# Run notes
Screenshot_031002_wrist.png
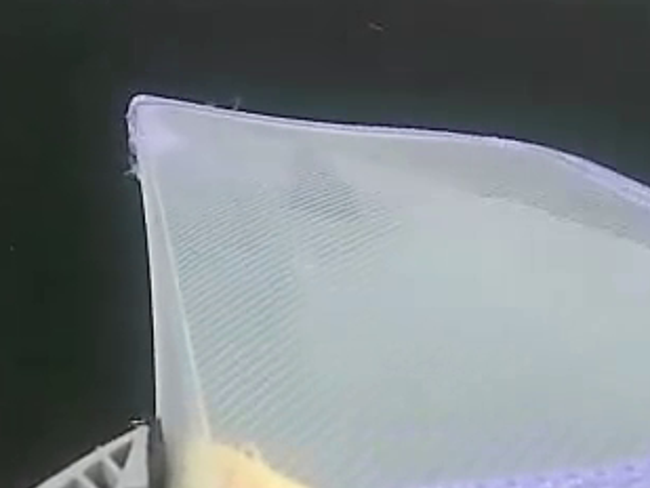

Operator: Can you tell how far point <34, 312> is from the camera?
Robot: 28.0 cm
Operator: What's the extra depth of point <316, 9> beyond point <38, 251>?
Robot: 11.3 cm
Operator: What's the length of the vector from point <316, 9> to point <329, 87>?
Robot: 5.5 cm
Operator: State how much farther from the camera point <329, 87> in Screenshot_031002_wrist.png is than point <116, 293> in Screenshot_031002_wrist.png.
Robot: 8.4 cm
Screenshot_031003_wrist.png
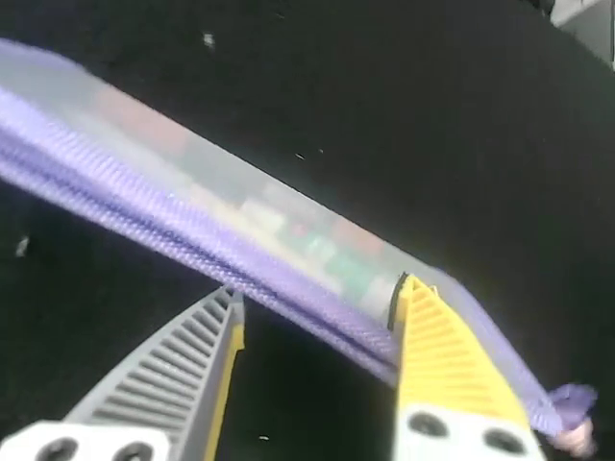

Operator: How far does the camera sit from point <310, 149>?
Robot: 24.9 cm
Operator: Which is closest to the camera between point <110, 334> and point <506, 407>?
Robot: point <506, 407>
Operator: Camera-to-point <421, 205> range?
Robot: 26.3 cm
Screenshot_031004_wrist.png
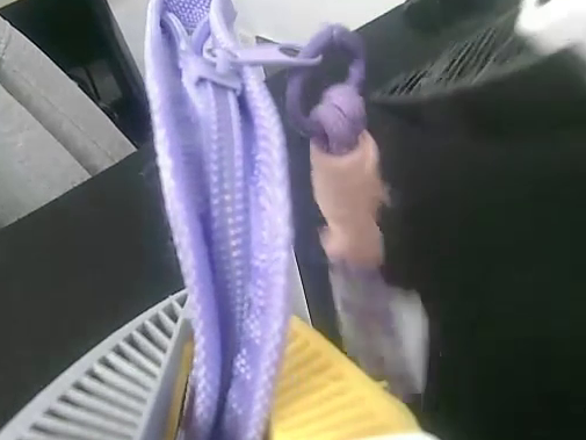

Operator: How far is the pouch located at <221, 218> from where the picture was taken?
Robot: 10.0 cm
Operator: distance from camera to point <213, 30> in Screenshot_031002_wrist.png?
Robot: 39.6 cm
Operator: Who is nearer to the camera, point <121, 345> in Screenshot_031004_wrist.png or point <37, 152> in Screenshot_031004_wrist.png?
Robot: point <121, 345> in Screenshot_031004_wrist.png
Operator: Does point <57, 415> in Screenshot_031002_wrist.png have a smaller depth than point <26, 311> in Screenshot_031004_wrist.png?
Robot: yes
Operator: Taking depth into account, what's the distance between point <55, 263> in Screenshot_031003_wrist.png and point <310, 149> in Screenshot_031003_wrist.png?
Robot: 14.0 cm
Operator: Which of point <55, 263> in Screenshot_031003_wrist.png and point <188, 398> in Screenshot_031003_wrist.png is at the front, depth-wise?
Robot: point <188, 398> in Screenshot_031003_wrist.png
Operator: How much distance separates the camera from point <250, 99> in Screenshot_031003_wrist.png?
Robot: 24.5 cm
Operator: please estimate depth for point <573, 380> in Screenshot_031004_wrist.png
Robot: 24.8 cm
